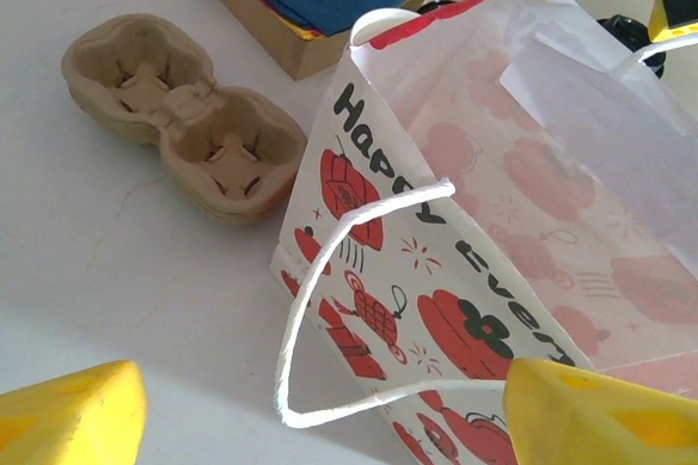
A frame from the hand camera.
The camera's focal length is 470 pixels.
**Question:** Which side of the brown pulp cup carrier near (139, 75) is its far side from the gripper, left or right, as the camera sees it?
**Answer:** left

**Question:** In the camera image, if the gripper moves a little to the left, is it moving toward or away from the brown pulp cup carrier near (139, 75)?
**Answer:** toward

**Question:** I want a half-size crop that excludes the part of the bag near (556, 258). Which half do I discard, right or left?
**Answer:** right

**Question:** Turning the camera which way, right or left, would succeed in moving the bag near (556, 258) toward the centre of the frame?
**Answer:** right

